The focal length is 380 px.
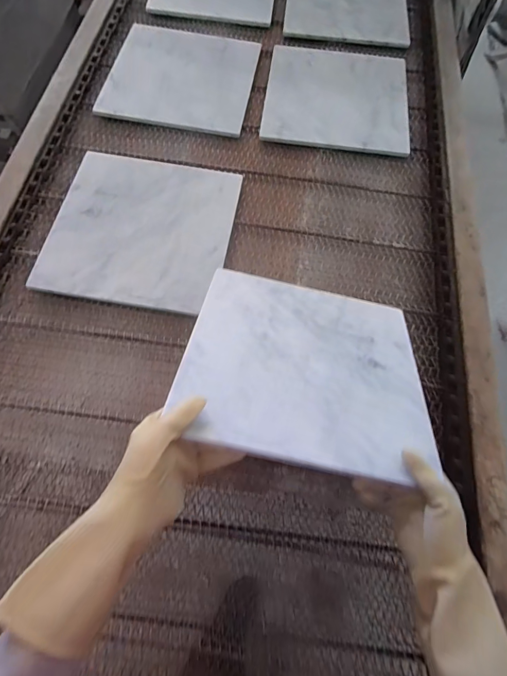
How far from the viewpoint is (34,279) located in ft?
1.99

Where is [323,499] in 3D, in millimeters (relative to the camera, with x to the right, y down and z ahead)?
(96, 222, 524)

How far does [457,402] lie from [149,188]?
0.63m

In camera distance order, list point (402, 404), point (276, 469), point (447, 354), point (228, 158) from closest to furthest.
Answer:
1. point (402, 404)
2. point (276, 469)
3. point (447, 354)
4. point (228, 158)

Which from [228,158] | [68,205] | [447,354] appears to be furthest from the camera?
[228,158]

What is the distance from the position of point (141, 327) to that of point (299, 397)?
294 mm

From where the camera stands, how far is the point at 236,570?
49.1 cm

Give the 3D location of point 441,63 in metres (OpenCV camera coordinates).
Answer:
(0.436, -0.636, 0.882)

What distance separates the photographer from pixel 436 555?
0.36m

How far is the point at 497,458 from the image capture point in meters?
0.54

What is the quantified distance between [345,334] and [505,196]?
1540mm

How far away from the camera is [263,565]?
19.30 inches

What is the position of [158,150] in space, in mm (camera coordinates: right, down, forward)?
(-188, -370, 754)

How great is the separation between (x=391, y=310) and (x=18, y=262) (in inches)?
24.44

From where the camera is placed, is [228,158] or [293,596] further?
[228,158]

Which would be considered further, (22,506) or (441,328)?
(441,328)

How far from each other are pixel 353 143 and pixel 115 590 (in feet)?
2.68

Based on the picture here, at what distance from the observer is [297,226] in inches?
27.33

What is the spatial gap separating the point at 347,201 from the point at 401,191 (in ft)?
0.37

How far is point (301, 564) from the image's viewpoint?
1.599 ft

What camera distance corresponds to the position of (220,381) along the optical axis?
1.439 ft

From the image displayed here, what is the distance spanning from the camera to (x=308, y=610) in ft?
1.53
